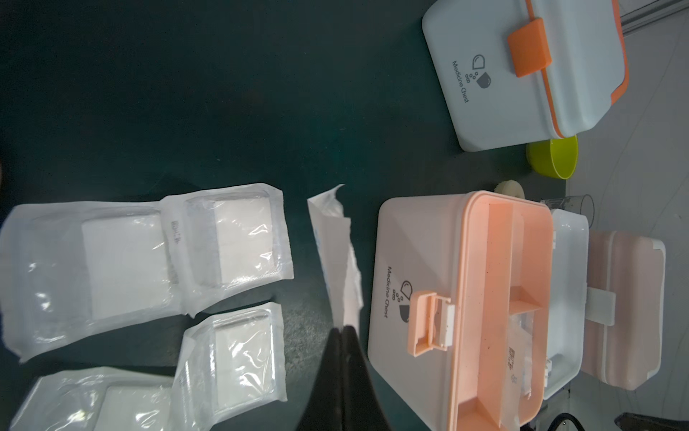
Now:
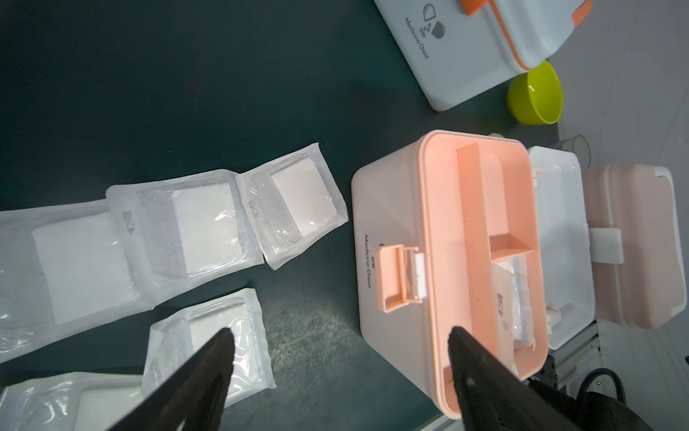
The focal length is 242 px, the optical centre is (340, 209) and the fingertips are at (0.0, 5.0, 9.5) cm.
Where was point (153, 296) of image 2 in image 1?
[191, 305]
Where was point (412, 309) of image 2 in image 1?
[436, 354]
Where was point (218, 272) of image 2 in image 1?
[249, 283]
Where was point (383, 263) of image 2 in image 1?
[418, 309]
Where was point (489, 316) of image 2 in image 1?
[498, 365]
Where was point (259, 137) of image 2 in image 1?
[302, 155]
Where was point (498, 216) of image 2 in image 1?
[515, 270]
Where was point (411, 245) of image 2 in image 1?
[443, 294]
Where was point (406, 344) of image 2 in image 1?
[421, 383]
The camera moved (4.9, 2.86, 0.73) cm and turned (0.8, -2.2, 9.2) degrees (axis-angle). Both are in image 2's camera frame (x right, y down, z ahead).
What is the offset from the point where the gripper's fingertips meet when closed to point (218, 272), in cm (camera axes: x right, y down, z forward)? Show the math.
Match in image 1: (249, 283)
Lens distortion: small
Without the rotation = (249, 283) rotated by (-0.8, 2.2, -9.2) degrees = (272, 299)
Parallax in x = 272 - 218 = 54 px
Pixels from centre = 272 - 340 = -68 px
Depth = (focal length · move right - pixels from centre · move ahead) / parallax = (242 · 4.9 - (-68) · 0.73) / 54 = (1185.8 - (-49.64)) / 54 = 1235.44 / 54 = 22.9 cm
Right of the camera ≈ -11.6 cm
Down from the camera ≈ 5.5 cm
From the fingertips = (right, down, depth) - fingertips = (-11.6, 5.5, 22.9) - (0.0, 5.0, 9.5) = (-11.6, 0.5, 13.4) cm
Between the fingers? no
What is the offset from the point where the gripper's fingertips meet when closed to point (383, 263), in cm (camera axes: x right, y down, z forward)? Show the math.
Match in image 1: (418, 309)
Lens distortion: small
Without the rotation = (418, 309) rotated by (-0.8, 2.2, -9.2) degrees = (444, 300)
Parallax in x = 444 - 383 = 61 px
Pixels from centre = 444 - 340 = 104 px
Depth = (focal length · move right - pixels from centre · move ahead) / parallax = (242 · 4.9 - 104 · 0.73) / 61 = (1185.8 - 75.92) / 61 = 1109.88 / 61 = 18.2 cm
Right of the camera ≈ 3.2 cm
Down from the camera ≈ 3.8 cm
From the fingertips = (right, down, depth) - fingertips = (3.2, 3.8, 18.2) - (0.0, 5.0, 9.5) = (3.2, -1.2, 8.7) cm
Between the fingers? no
